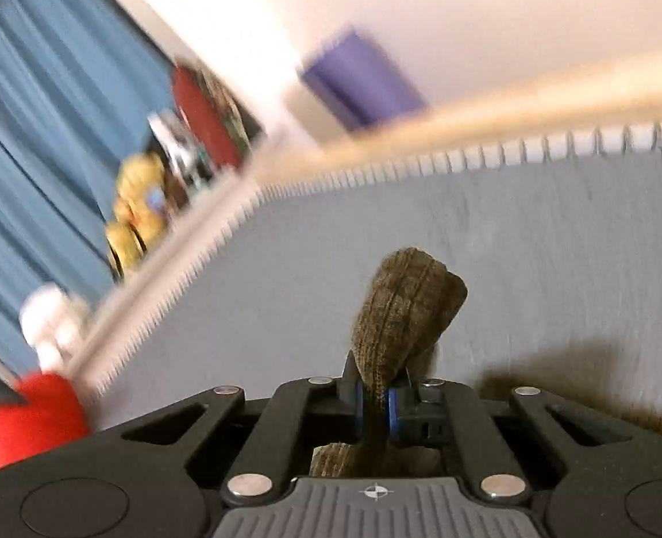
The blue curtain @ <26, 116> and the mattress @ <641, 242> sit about 2249 millimeters from each other.
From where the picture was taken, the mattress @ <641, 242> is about 243 millimeters away.
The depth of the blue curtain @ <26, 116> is 1569 millimeters.
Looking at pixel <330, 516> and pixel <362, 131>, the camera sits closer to pixel <330, 516>.
